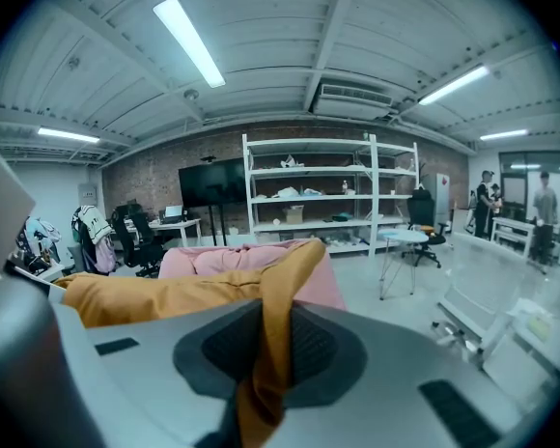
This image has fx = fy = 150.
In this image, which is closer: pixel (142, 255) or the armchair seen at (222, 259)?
armchair seen at (222, 259)
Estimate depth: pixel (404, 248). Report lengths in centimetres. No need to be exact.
228
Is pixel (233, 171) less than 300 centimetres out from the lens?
yes
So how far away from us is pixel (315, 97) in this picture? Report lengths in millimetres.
2033
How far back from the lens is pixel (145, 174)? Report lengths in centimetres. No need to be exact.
255
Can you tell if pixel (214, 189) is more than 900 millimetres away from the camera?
yes
